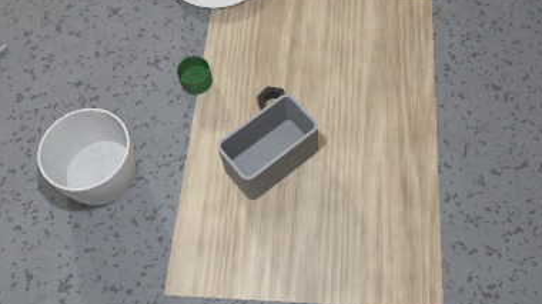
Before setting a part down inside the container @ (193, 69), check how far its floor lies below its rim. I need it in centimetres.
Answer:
2.4cm
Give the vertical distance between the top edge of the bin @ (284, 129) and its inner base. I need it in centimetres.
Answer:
6.5cm
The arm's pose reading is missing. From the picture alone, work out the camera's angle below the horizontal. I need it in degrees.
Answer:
65°
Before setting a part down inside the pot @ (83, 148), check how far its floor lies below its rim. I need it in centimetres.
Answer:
7.2cm
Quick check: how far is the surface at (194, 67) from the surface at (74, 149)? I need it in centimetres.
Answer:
19.6cm
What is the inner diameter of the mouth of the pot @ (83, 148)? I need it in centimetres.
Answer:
10.5cm
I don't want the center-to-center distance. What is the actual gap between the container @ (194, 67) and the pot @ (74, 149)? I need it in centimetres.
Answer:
10.4cm
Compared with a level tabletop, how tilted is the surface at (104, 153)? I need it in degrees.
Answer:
0°
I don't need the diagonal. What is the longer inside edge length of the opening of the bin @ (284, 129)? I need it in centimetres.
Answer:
11.0cm
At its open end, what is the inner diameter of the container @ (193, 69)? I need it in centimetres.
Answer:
4.4cm
